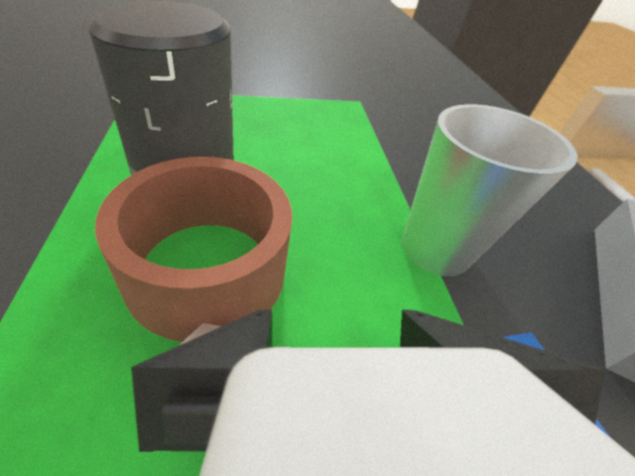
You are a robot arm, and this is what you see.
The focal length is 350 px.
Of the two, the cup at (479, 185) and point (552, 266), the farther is point (552, 266).
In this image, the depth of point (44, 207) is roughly 21.6 centimetres.
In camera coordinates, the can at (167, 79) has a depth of 16.7 centimetres.
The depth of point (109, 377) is 15.1 centimetres.
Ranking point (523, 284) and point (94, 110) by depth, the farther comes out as point (94, 110).
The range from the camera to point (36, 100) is 30.6 centimetres.
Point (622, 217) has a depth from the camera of 26.0 centimetres.
